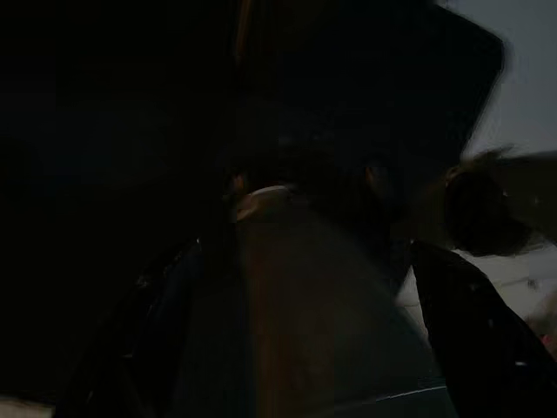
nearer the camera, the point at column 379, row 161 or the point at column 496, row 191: point at column 496, row 191
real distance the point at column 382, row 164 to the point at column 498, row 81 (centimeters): 22.2
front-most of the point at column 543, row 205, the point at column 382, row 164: point at column 543, row 205
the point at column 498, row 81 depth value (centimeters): 52.9
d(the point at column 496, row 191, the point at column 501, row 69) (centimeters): 37.5
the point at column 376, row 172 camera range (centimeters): 50.3
